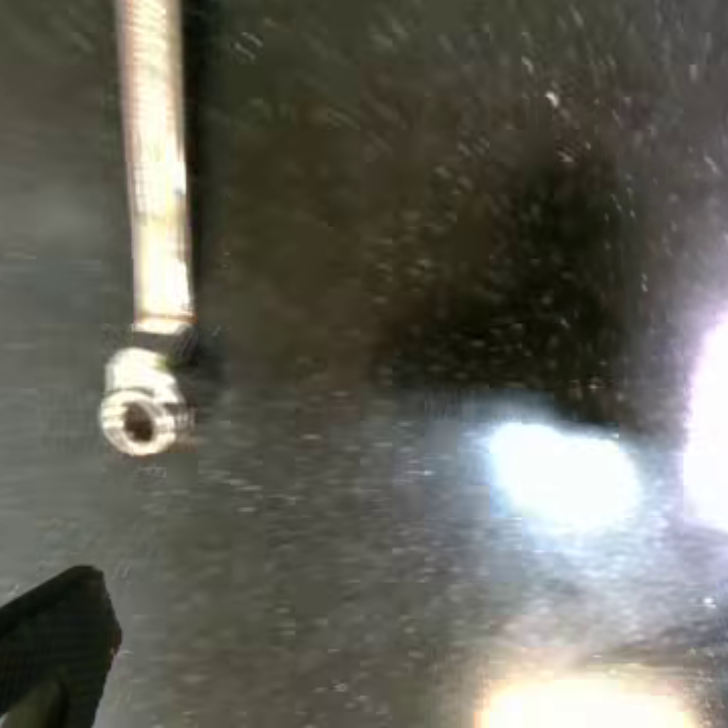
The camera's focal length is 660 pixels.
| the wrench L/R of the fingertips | Left. |
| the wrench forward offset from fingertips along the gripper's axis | 7.7 cm. |
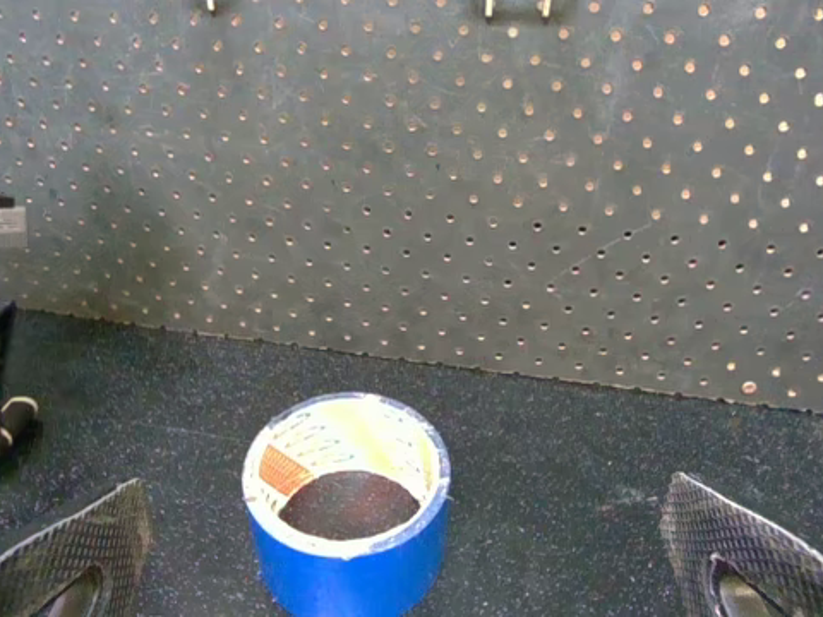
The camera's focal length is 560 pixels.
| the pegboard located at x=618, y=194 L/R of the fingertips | Right. |
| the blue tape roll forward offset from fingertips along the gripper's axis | 4.7 cm. |
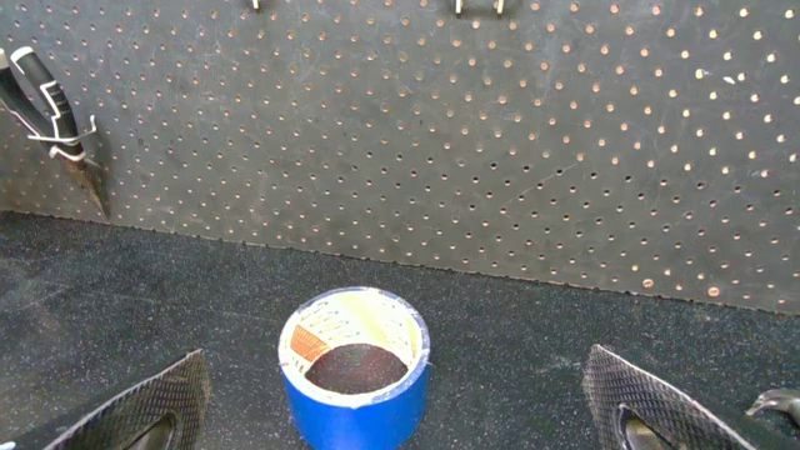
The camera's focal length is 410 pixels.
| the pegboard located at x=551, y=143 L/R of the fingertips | Right. |
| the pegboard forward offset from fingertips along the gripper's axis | 23.2 cm. |
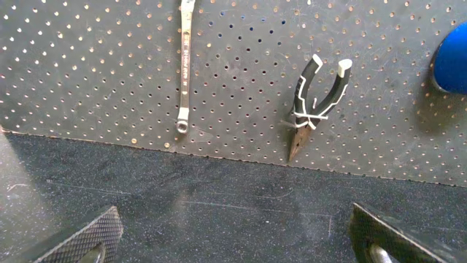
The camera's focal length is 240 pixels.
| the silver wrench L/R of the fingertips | Left. |
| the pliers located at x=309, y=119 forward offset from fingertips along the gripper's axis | 22.2 cm. |
